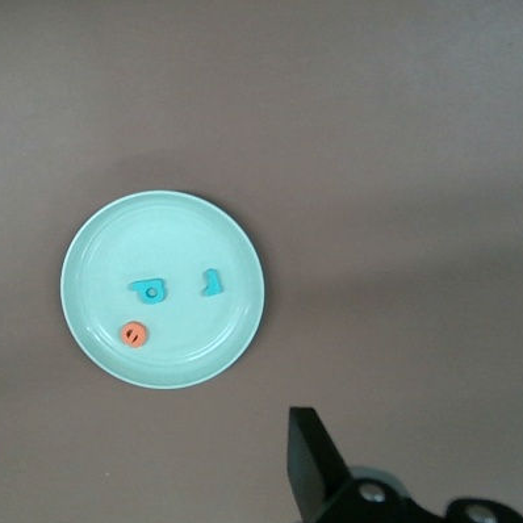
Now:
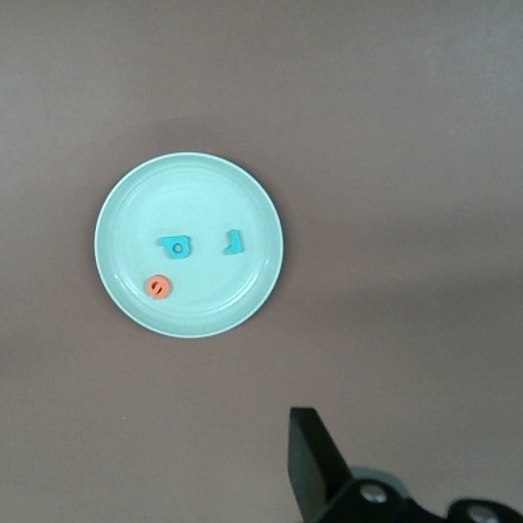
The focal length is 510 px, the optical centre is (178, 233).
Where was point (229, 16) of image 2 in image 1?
[190, 41]
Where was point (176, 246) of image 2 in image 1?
[150, 290]
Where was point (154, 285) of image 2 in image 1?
[129, 333]
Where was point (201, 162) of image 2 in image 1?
[170, 199]
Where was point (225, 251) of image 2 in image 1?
[203, 293]
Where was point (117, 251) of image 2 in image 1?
[87, 299]
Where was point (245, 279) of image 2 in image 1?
[226, 321]
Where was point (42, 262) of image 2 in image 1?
[9, 313]
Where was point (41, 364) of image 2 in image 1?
[15, 422]
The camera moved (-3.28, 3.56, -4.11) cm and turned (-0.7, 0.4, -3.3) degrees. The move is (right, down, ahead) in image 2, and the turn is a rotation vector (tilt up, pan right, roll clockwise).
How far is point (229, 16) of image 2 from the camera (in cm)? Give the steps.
In image 1: (190, 41)
Lens distortion: small
Corrected for the turn = (190, 41) rotated by (0.7, -0.4, 3.3) degrees = (198, 35)
Disparity in x = 198 - 229 = -31 px
Pixels from centre = 198 - 178 = 20 px
Depth = (focal length * move right - pixels from centre * move ahead) / disparity = (510 * (-3.28) - 20 * (-4.11)) / (-31) = (-1672.8 - (-82.2)) / (-31) = -1590.6 / (-31) = 51.3 cm
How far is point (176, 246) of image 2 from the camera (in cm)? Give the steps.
In image 1: (150, 290)
Lens distortion: small
Corrected for the turn = (150, 290) rotated by (0.7, -0.4, 3.3) degrees = (143, 282)
Disparity in y = 282 - 246 = 36 px
Pixels from centre = 282 - 233 = 49 px
Depth = (focal length * move down - pixels from centre * move ahead) / disparity = (510 * 3.56 - 49 * (-4.11)) / 36 = (1815.6 - (-201.39)) / 36 = 2016.99 / 36 = 56.0 cm
